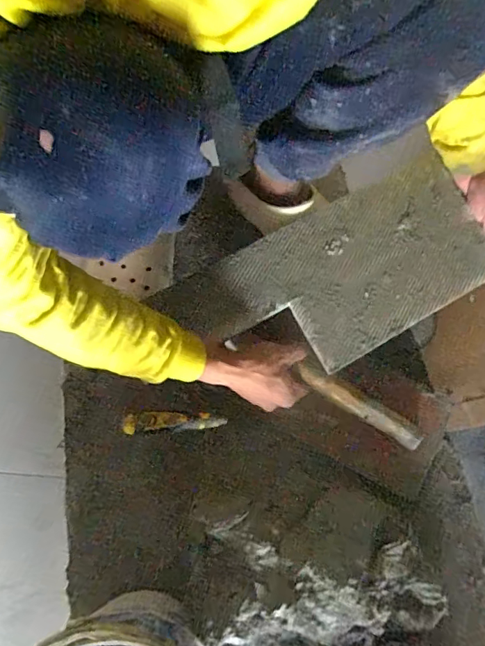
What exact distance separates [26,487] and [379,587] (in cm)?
53.9

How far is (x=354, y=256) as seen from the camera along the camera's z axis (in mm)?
564

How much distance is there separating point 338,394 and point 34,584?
0.544 m

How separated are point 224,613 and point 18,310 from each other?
1.220 feet

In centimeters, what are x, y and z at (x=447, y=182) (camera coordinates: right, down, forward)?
(27.4, -18.8, 58.9)

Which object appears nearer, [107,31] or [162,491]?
[107,31]

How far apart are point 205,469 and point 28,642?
0.385 m

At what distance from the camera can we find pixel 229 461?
56.1cm

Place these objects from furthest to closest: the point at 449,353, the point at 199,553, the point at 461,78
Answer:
the point at 449,353, the point at 199,553, the point at 461,78

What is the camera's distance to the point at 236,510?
51.8 centimetres

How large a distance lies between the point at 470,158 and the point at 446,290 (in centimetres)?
17.5

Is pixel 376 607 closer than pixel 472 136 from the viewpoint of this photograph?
Yes

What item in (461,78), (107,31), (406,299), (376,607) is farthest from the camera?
(406,299)

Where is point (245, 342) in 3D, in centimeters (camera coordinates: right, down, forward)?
(0.4, 2.4, 53.5)

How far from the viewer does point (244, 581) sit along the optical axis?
480mm

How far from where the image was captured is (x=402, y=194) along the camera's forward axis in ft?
1.911

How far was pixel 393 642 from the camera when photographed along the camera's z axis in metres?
0.463

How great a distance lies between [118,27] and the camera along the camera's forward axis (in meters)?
0.260

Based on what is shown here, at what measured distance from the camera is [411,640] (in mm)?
468

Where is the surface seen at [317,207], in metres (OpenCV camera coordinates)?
(0.097, -0.150, 0.575)

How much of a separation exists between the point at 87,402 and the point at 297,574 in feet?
1.159

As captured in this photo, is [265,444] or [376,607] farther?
[265,444]

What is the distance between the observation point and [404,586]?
48.6 centimetres
